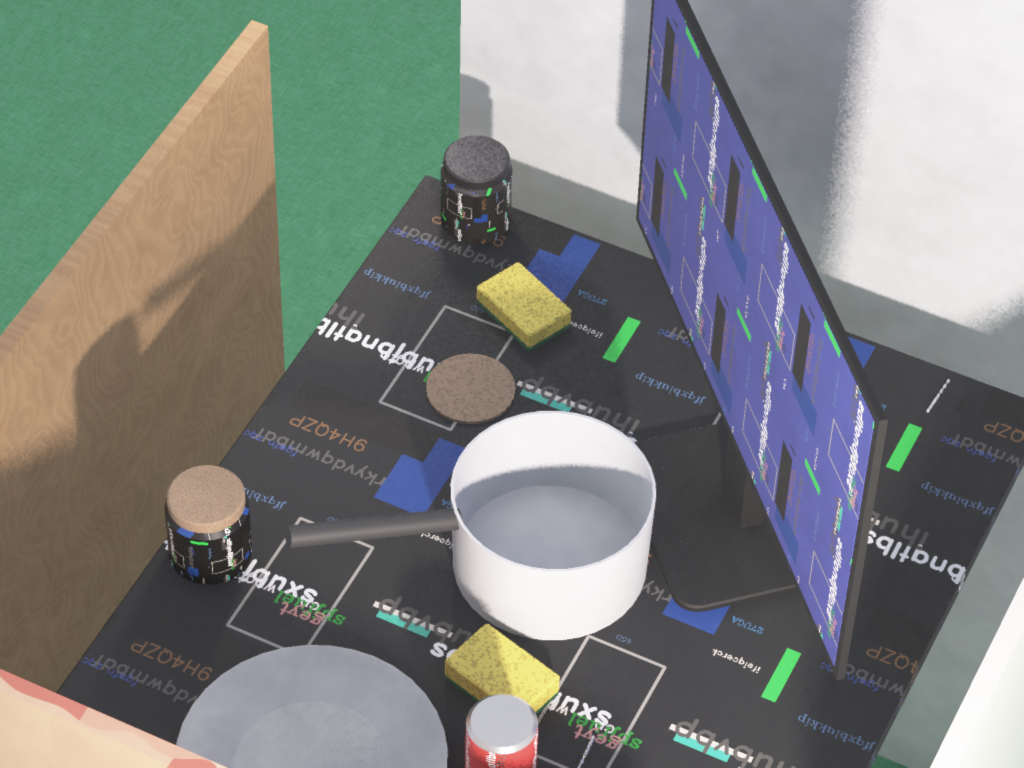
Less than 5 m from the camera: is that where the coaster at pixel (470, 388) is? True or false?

True.

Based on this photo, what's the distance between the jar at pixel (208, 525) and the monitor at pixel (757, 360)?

0.56 m.

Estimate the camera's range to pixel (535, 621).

3.20 m.

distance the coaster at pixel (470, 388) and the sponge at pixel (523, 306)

0.11 m.

